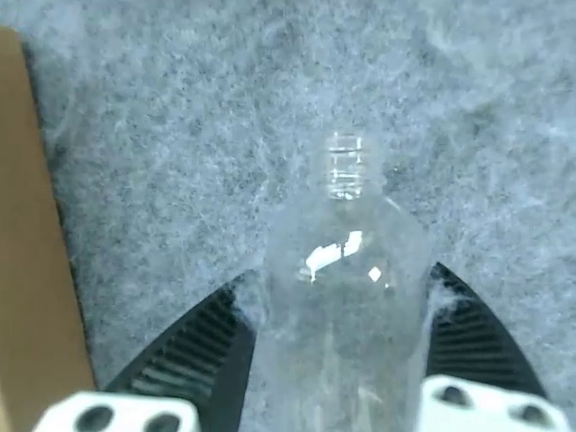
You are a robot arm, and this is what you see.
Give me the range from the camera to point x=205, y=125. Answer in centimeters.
Roughly 12.2 centimeters from the viewpoint.
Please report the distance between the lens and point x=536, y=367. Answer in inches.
It's 5.2 inches away.
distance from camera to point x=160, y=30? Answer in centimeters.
The depth is 11.6 centimeters.
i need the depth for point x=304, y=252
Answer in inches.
Close to 4.8 inches.
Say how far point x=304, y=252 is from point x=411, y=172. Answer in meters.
They're about 0.038 meters apart.
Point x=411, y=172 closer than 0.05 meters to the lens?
no
